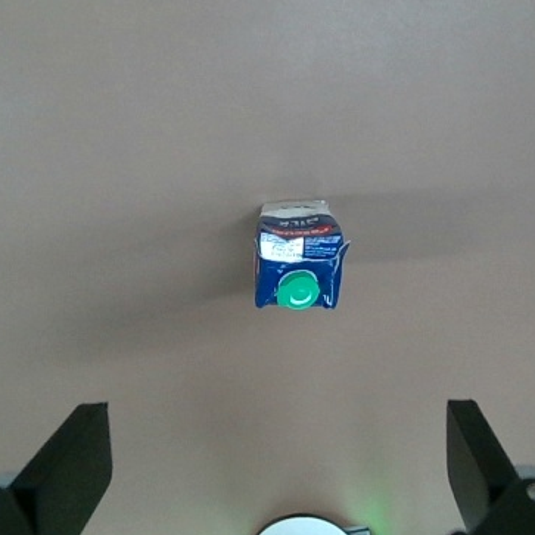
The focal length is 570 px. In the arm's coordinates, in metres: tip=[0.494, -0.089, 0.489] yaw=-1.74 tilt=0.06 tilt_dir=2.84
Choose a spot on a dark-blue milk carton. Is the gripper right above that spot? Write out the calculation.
Dark-blue milk carton: at (301, 243)
Where the gripper would land: (305, 179)
Gap right in the image ≈ 0.000 m
Gap up in the image ≈ -0.024 m
Image right, in the arm's axes = (cos(yaw), sin(yaw)) = (cos(-1.74), sin(-1.74)) = (-0.168, -0.986)
Image up, in the arm's axes = (-sin(yaw), cos(yaw)) = (0.986, -0.168)
Move = gap right · image right + gap up · image up = 0.000 · (-0.168, -0.986) + (-0.024) · (0.986, -0.168) = (-0.024, 0.004) m
Target = tip + move = (0.494, -0.089) + (-0.024, 0.004) = (0.470, -0.085) m
Length of the move = √((-0.024)² + 0.004²) = 0.024 m
Lined up (within 0.02 m)? 0.024 ≥ 0.02, so no
